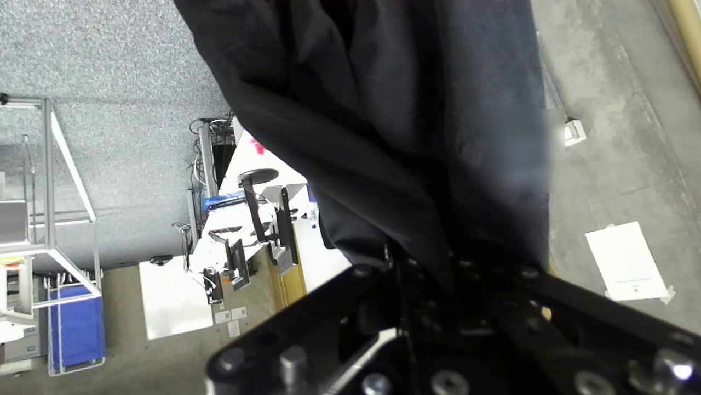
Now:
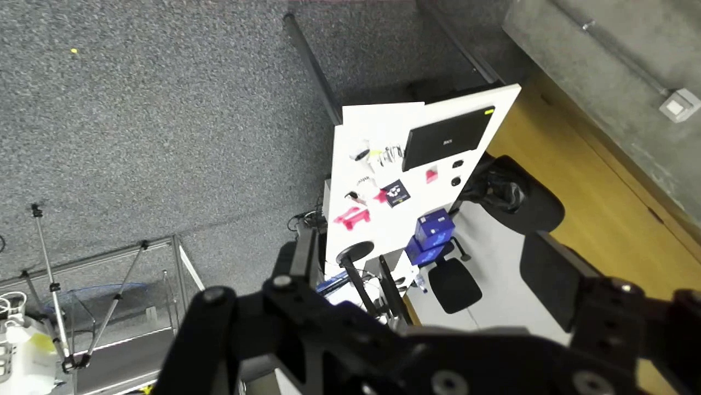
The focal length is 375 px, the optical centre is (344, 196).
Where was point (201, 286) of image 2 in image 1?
[73, 165]
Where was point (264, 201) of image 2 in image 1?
[169, 92]
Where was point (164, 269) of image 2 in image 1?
[25, 133]
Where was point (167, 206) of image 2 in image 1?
[44, 62]
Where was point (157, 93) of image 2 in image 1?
out of view
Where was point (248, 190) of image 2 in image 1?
[153, 75]
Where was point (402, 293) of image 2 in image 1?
[290, 223]
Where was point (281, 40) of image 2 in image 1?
out of view
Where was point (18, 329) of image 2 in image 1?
out of view
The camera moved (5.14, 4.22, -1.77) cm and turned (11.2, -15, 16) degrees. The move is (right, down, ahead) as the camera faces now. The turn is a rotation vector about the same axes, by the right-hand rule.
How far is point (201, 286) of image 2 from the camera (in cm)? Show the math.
In image 1: (73, 165)
Lens distortion: small
Without the rotation = (73, 165) rotated by (-11.2, 15, -16) degrees = (208, 292)
Disparity in x = 208 - 201 = 7 px, too small to triangulate
Depth by eye: about 334.9 cm
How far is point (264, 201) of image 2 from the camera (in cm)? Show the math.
In image 1: (169, 92)
Lens distortion: small
Without the rotation = (169, 92) rotated by (-11.2, 15, -16) degrees = (270, 206)
Disparity in x = 270 - 264 = 6 px, too small to triangulate
Depth by eye: about 270.7 cm
